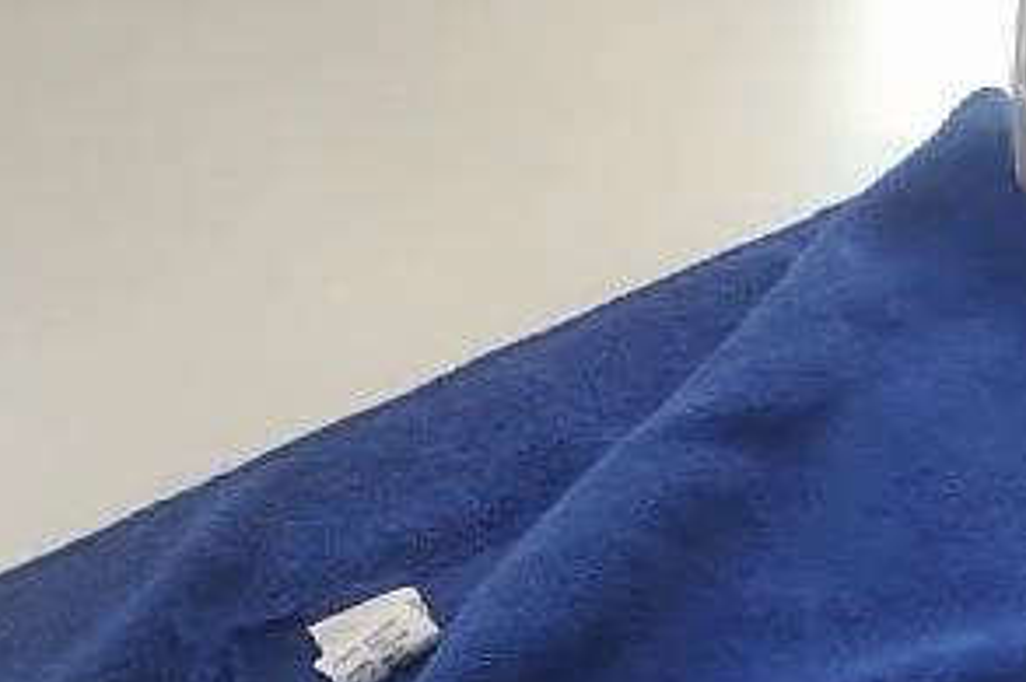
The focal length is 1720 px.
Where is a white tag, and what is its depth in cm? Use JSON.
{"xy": [372, 638], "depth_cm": 40.0}
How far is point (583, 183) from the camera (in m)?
0.511
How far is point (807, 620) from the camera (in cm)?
40.3
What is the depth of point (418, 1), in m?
0.571
